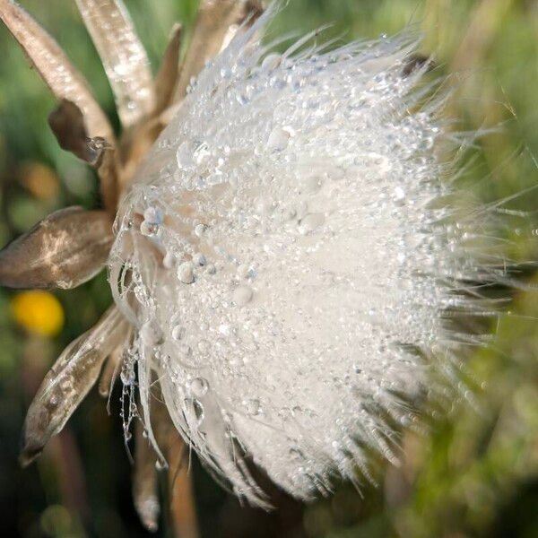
Operator: does the yellow blurred flower @ (38, 312) sit closer to the lens than the surface at (317, 168) does
Write 1 for yes and 0 for no.
Robot: 0
Operator: does the camera sit more than 120 millimetres from the surface at (250, 195)
Write 1 for yes and 0 for no.
Robot: 1
Operator: What distance separates the surface at (168, 320) from the camera?
Robot: The surface at (168, 320) has a depth from the camera of 183 millimetres.
Operator: At what distance from the camera does the surface at (251, 88) appear?
Robot: From the viewpoint of this photo, the surface at (251, 88) is 183 millimetres away.
Operator: Compute the norm of the vector from the surface at (250, 195) to the yellow blurred flower @ (38, 312).
Robot: The straight-line distance between the surface at (250, 195) and the yellow blurred flower @ (38, 312) is 72 millimetres.
Operator: The surface at (317, 168) is how far from the surface at (168, 320)?
Robot: Between the surface at (168, 320) and the surface at (317, 168), the distance is 35 millimetres.
